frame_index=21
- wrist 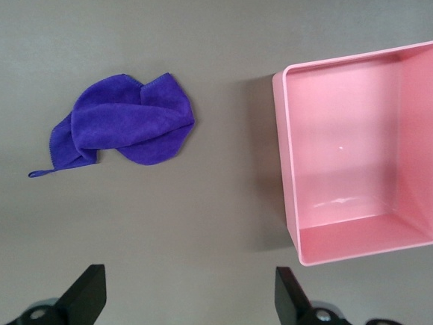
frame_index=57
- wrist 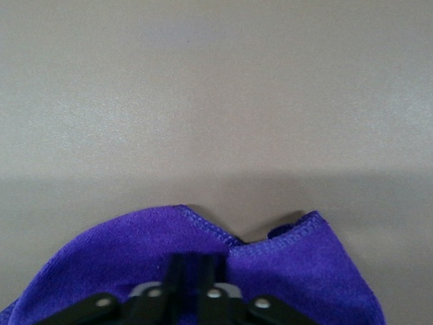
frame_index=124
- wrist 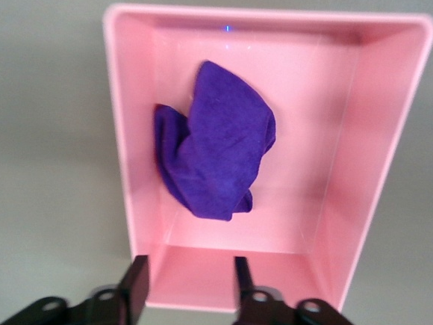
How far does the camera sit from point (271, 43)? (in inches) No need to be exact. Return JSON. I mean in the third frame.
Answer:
{"value_in": 12}
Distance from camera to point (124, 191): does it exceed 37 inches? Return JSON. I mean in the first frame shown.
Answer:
{"value": false}
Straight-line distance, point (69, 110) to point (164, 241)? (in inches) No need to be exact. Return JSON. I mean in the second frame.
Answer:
{"value_in": 4}
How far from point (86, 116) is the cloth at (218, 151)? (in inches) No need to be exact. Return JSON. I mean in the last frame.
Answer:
{"value_in": 7}
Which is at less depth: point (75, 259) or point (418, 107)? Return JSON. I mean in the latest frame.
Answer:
{"value": "point (418, 107)"}
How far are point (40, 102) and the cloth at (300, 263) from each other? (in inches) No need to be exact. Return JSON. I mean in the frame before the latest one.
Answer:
{"value_in": 7}
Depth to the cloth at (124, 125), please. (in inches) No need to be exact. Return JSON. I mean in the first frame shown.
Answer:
{"value_in": 18}
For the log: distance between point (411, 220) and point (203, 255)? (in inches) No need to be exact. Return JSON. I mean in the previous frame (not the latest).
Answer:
{"value_in": 5}
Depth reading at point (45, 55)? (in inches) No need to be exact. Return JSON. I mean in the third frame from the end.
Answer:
{"value_in": 18}
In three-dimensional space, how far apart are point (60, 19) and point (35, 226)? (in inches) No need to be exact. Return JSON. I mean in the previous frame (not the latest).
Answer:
{"value_in": 5}
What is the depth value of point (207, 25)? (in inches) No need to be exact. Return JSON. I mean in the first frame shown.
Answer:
{"value_in": 18}
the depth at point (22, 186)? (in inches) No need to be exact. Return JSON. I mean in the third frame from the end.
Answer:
{"value_in": 20}
